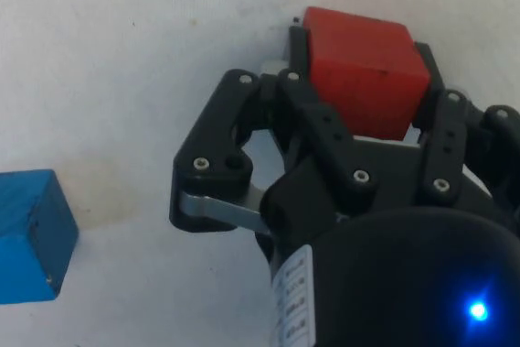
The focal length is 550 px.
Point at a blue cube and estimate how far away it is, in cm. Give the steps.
Position in the image: (28, 233)
Edge pixels: (37, 170), (37, 301)
Span in pixels = 301 − 170 = 131 px
Actual span ≈ 6.8 cm
Distance = focal length × actual span / span in pixels = 550 × 6.8 / 131 = 28.5 cm
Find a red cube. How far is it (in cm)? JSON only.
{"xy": [364, 82], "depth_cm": 20.8}
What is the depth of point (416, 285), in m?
0.108
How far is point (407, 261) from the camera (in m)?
0.113
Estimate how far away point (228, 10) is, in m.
0.257
